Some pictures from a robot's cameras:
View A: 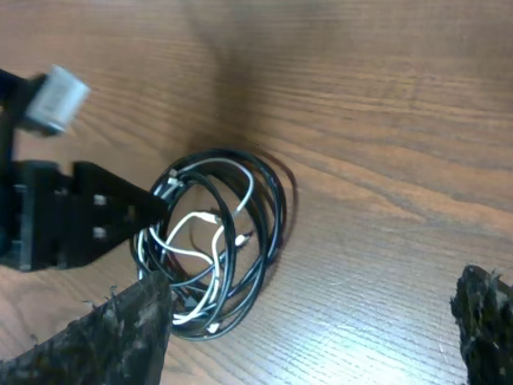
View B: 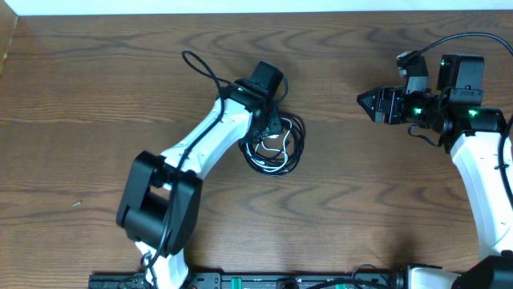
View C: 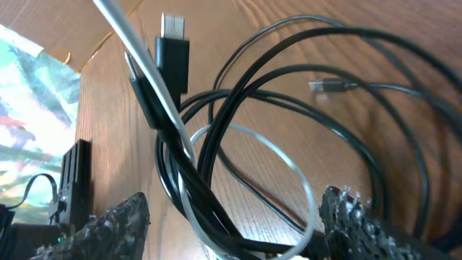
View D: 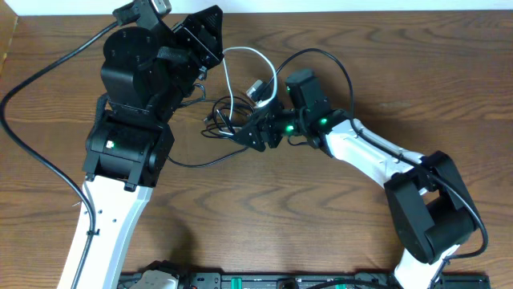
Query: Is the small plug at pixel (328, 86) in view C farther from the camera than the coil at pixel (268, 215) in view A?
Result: nope
